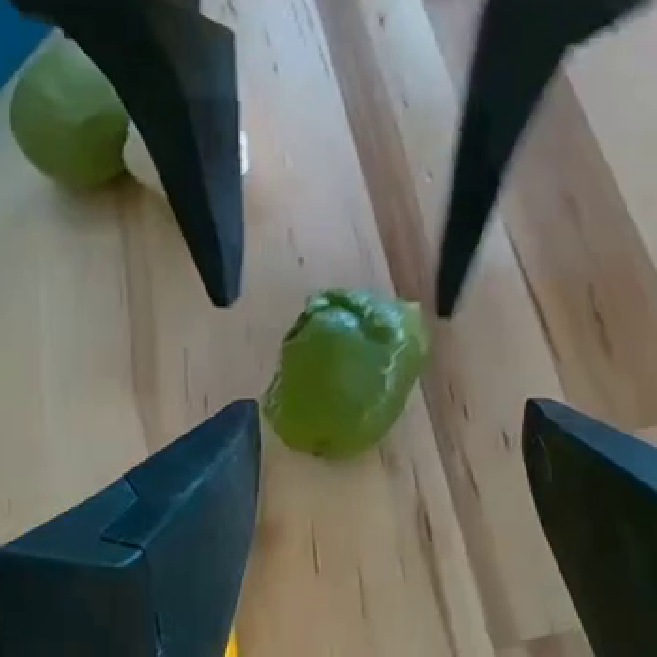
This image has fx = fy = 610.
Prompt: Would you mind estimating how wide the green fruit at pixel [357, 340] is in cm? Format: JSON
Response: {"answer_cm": 3.8}

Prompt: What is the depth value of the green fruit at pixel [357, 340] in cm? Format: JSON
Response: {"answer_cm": 16.8}

